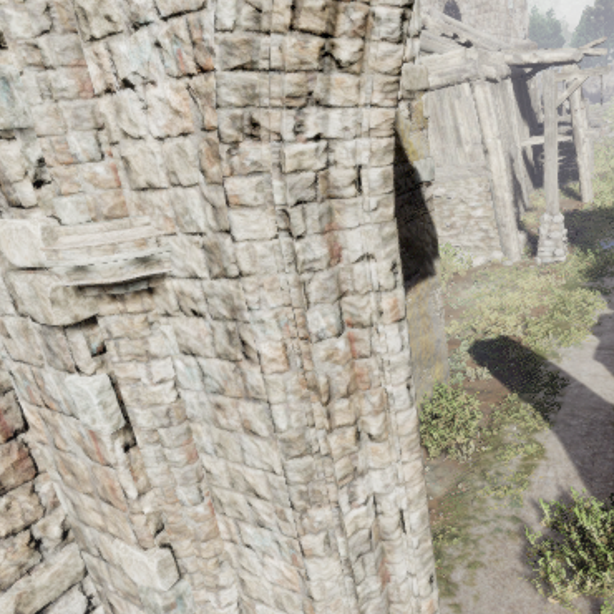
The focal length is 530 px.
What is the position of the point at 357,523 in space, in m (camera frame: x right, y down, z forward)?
(0.36, 1.46, 3.53)

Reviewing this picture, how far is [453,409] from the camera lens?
8.12 metres

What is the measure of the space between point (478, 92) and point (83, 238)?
1247 cm

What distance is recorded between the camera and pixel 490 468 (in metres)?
7.37

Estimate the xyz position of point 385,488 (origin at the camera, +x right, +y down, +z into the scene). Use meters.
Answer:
(0.55, 1.24, 3.54)

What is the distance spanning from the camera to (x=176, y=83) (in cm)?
328

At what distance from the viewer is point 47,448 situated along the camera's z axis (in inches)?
203

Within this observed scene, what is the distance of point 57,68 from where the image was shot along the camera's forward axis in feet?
11.8

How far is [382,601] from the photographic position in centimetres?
376

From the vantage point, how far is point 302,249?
296cm

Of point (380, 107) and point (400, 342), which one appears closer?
point (380, 107)

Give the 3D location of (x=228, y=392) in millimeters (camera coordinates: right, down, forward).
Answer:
(-543, 629, 3996)

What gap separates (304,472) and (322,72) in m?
2.37

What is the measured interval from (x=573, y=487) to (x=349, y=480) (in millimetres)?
4691

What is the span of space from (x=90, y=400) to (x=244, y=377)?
1.22 meters

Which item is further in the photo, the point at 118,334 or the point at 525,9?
the point at 525,9

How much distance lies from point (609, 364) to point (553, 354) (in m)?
1.09

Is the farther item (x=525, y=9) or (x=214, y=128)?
(x=525, y=9)

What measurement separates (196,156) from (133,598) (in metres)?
4.20

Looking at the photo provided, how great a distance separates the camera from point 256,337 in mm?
3229

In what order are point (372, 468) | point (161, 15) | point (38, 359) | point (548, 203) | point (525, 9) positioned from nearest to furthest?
point (161, 15), point (372, 468), point (38, 359), point (548, 203), point (525, 9)

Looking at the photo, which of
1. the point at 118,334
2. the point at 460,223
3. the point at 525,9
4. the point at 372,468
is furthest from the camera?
the point at 525,9

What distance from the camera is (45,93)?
3728mm
